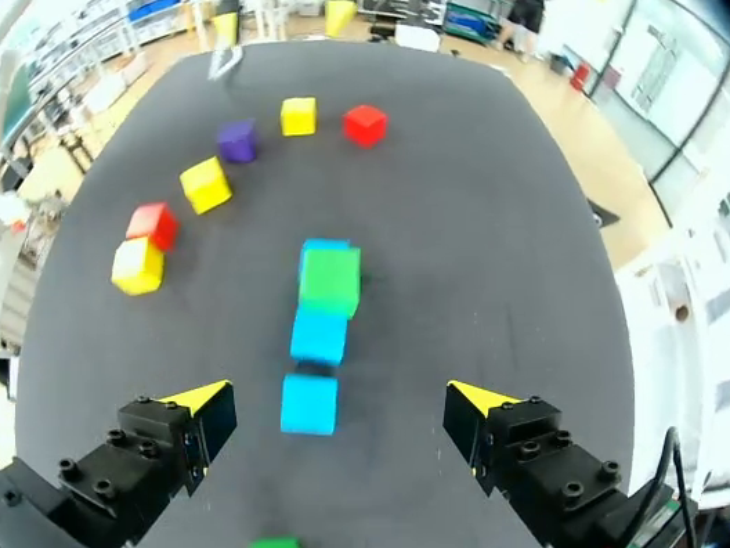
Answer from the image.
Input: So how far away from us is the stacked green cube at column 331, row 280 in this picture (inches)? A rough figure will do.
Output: 6 in.
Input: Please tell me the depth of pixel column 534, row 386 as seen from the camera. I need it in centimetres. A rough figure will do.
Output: 20 cm.
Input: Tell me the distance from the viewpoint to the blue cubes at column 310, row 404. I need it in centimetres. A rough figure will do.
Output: 15 cm.
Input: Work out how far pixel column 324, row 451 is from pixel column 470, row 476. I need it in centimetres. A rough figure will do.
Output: 11 cm.
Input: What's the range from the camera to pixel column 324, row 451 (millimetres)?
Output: 163 mm.
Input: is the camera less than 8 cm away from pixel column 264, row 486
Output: No.
